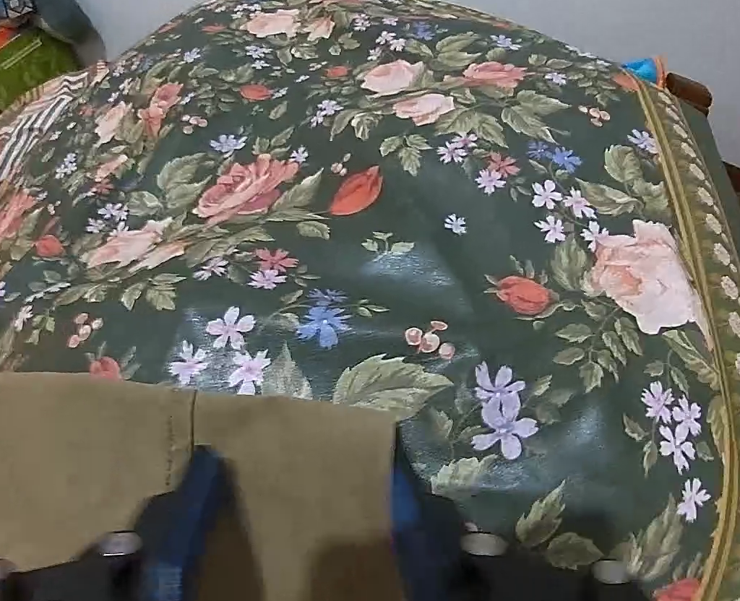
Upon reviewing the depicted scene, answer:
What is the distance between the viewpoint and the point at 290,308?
162 mm

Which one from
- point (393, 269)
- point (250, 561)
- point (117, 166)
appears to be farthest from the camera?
point (117, 166)

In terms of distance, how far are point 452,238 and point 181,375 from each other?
0.122 meters

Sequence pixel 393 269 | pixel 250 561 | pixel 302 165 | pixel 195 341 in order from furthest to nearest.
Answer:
1. pixel 302 165
2. pixel 393 269
3. pixel 195 341
4. pixel 250 561

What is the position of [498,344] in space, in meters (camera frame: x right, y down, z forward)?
(0.047, 0.015, 0.157)

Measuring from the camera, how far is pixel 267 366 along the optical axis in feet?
0.491

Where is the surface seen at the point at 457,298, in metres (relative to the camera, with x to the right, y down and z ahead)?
(0.034, -0.001, 0.168)

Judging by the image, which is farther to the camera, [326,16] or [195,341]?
[326,16]

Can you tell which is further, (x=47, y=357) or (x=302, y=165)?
(x=302, y=165)

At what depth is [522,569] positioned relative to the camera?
67 mm

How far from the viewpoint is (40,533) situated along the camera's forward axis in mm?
98

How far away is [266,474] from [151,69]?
44.7cm

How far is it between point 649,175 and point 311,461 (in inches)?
9.22

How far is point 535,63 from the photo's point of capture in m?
0.283

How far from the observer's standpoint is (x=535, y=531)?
121 mm

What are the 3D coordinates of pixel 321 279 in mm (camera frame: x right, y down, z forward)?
(-18, -8, 169)

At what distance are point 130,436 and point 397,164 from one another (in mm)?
176

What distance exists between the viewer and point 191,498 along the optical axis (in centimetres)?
8.7

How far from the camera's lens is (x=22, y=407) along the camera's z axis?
0.395ft

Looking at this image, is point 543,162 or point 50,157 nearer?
point 543,162

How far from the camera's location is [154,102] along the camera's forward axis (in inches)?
14.05

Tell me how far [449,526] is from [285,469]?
0.169 ft

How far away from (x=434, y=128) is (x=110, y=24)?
152.5cm
